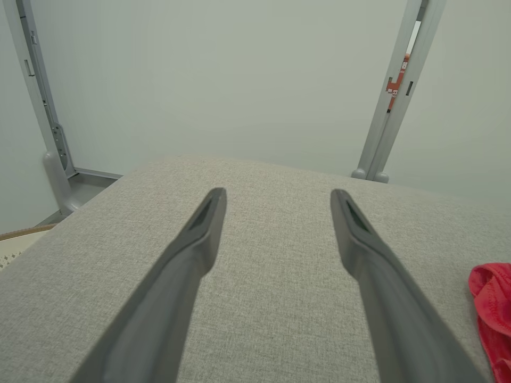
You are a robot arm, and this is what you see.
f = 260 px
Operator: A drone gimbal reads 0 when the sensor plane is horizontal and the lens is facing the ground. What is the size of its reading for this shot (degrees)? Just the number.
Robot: 57
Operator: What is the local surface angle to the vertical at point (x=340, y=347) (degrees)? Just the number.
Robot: 90
